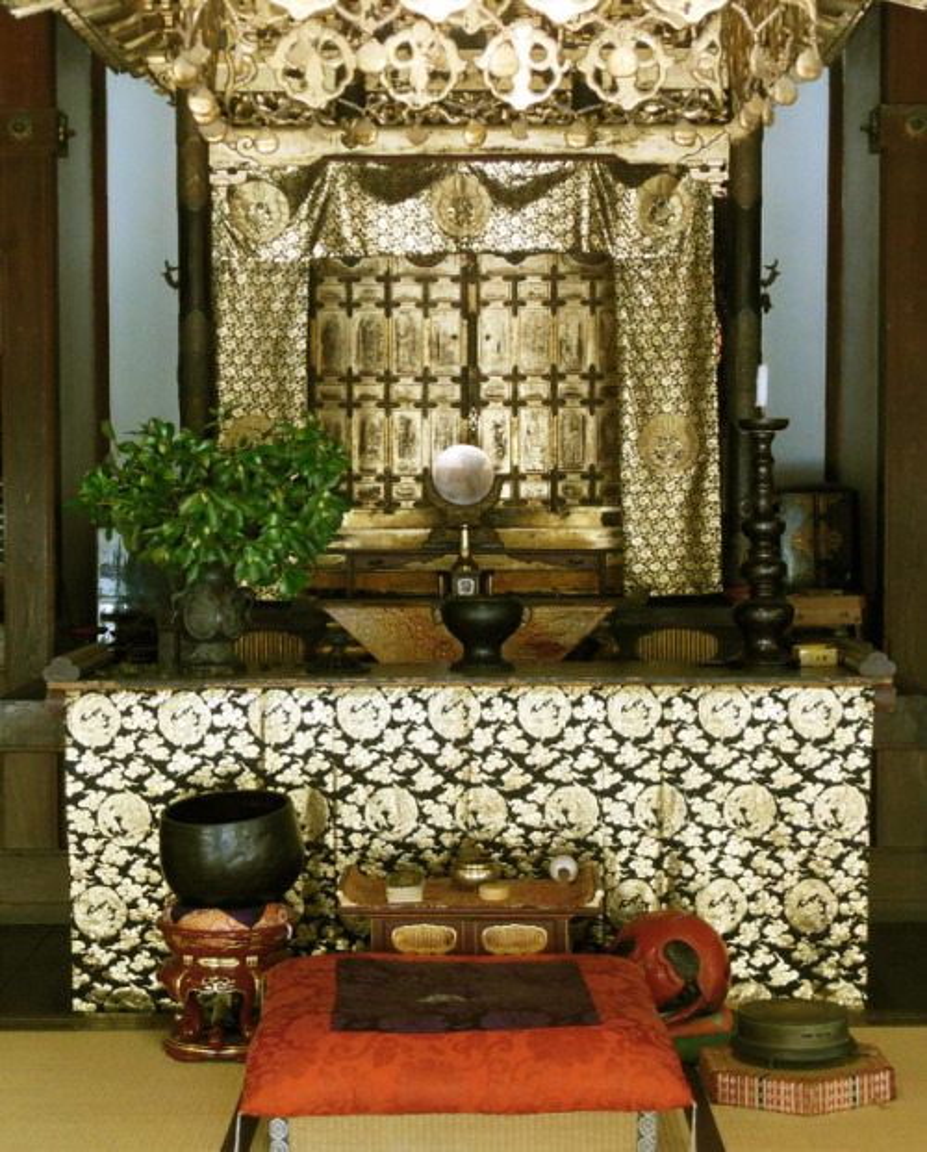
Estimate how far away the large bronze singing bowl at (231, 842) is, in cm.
326.0
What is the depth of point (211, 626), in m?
3.699
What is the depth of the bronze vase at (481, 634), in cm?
375.2
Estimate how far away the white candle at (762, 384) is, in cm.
359.6
